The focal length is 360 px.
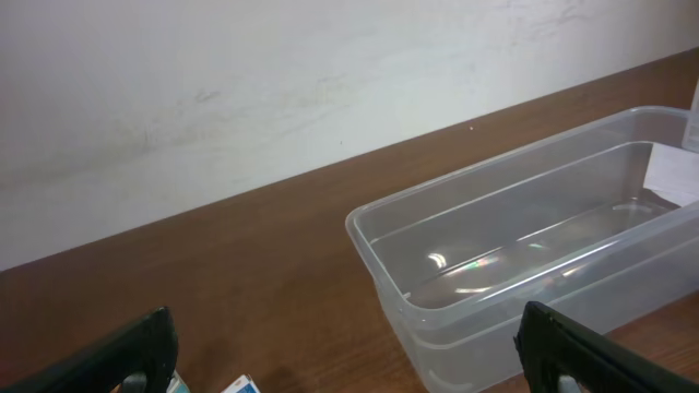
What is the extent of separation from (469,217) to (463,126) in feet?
1.226

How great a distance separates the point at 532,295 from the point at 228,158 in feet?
1.669

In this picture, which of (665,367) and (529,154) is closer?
(665,367)

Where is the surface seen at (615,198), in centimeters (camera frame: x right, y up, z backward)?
(28.4, -0.1, -37.6)

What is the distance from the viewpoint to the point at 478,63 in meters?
0.639

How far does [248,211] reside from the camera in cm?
55.7

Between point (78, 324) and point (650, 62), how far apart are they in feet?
3.583

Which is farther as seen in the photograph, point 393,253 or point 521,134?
point 521,134

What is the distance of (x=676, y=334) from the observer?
0.813 ft

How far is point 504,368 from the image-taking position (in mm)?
240

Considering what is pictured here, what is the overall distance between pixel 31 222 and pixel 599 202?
2.578 ft

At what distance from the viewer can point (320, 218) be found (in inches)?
19.25

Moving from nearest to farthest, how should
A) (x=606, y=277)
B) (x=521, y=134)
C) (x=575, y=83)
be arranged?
(x=606, y=277) → (x=521, y=134) → (x=575, y=83)

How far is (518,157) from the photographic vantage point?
0.326 meters

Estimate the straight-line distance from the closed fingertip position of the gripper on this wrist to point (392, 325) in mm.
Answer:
229

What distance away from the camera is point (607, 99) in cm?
62.0

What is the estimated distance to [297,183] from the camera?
0.602 m

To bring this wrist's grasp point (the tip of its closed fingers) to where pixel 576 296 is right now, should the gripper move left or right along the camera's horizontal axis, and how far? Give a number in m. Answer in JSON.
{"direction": "right", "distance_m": 0.146}

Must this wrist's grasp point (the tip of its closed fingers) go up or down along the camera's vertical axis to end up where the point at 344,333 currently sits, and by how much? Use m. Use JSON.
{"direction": "down", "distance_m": 0.086}

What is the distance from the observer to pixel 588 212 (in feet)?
1.244

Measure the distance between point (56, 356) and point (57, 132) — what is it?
318mm

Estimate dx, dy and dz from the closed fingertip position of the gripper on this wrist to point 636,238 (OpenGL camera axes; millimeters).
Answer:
(176, 8, -119)

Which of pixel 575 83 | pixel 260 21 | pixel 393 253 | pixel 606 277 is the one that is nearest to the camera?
pixel 606 277

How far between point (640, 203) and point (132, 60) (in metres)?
0.655

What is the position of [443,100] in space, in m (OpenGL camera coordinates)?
(0.171, 0.177, -0.651)

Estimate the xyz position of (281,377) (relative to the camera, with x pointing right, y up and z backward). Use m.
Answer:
(-0.057, -0.147, -0.288)

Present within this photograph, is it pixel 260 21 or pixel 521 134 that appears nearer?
pixel 260 21
